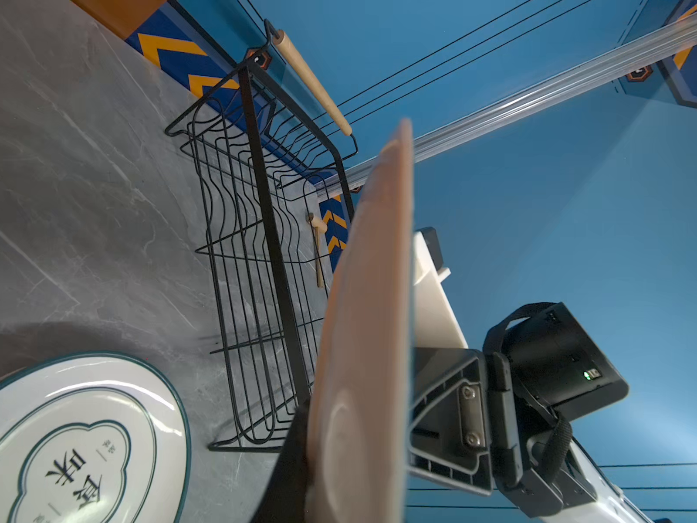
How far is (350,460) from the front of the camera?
6.4cm

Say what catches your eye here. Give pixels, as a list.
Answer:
- rack [263,227]
- plate [367,317]

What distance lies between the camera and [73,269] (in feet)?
0.813

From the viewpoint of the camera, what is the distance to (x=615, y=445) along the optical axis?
64.5 centimetres

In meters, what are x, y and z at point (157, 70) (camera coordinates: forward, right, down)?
(0.399, -0.278, -0.259)

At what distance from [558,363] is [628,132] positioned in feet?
2.435

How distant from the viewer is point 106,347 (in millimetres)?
259

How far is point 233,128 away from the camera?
54.5cm

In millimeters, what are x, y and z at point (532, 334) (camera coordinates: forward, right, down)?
(227, 134, 50)

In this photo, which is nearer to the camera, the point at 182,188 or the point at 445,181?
the point at 182,188

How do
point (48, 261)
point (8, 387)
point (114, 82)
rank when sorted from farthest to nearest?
point (114, 82)
point (48, 261)
point (8, 387)

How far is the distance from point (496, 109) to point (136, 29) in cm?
75.5

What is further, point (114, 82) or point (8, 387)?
point (114, 82)

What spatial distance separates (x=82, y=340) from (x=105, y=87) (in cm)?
27.1

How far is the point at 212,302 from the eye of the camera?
0.391m

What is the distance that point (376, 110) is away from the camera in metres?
0.665

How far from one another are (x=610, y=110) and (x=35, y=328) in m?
1.034

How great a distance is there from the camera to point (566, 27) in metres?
0.584
